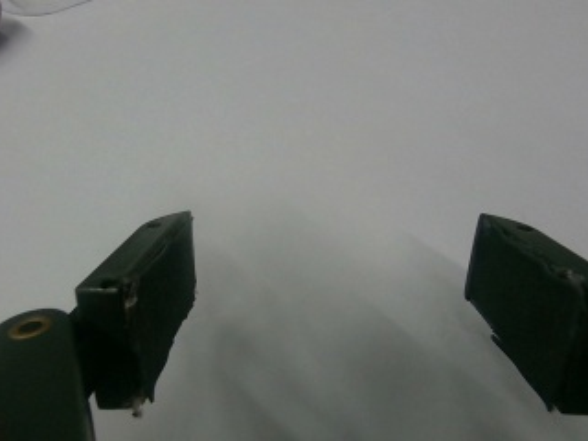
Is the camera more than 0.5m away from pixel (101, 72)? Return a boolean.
False
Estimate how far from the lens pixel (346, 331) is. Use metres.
0.126m.
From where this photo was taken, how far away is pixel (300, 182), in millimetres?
160mm.
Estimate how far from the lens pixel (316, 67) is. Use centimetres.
20.8cm.
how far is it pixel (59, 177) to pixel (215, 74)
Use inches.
3.5in.
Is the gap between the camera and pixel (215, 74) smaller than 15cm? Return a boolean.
False
